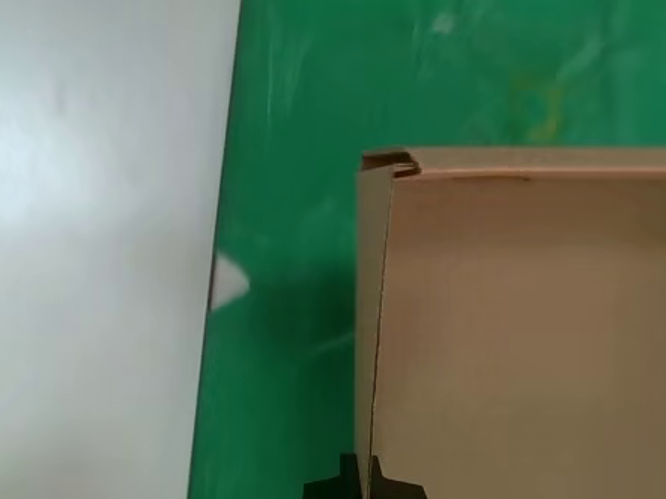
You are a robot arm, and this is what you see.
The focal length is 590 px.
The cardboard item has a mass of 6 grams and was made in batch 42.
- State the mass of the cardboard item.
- The cardboard item has a mass of 6 grams.
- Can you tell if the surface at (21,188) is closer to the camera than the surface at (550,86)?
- Yes.
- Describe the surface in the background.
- A scuffed green surface beside a pale grey panel.
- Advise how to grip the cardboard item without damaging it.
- Pinch its edge gently, without crushing it.
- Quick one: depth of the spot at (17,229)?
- 23.9 cm.
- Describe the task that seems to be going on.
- The gripper seems to be lining up with the edge of a cardboard box, perhaps to grasp it.
